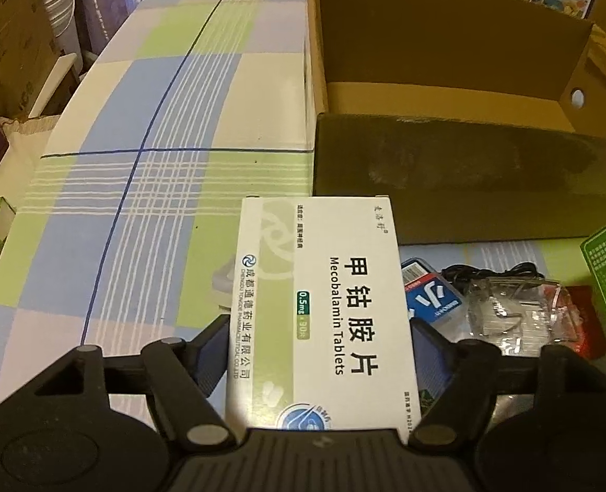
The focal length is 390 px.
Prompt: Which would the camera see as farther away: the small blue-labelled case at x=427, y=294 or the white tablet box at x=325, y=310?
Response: the small blue-labelled case

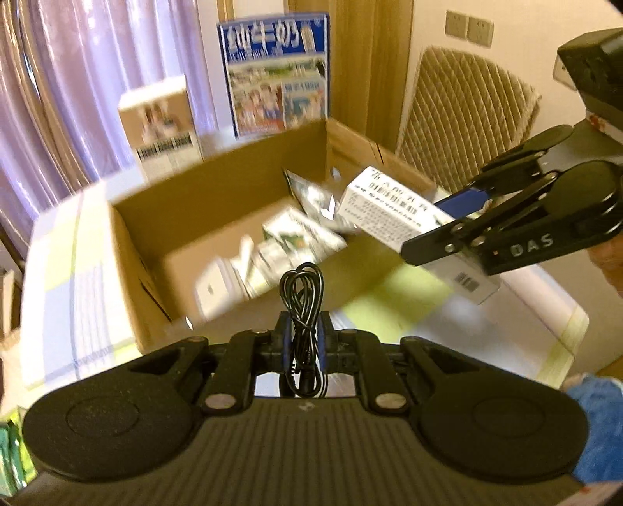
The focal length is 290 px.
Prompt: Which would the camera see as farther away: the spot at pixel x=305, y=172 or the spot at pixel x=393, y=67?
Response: the spot at pixel x=393, y=67

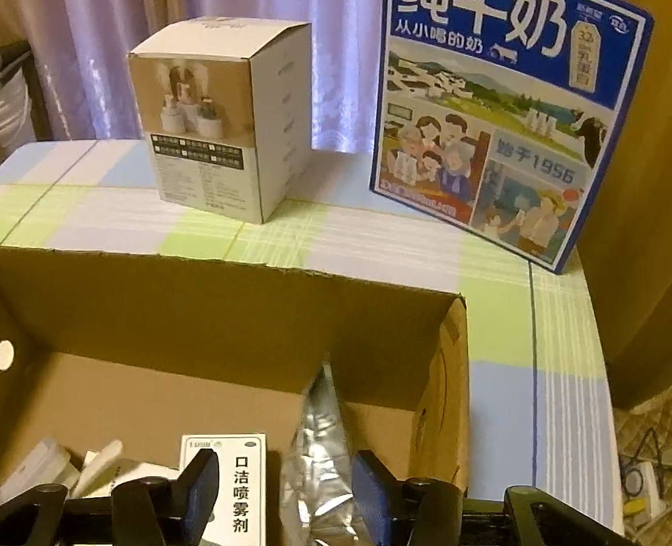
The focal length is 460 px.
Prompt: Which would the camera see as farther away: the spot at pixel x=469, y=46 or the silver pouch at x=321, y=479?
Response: the spot at pixel x=469, y=46

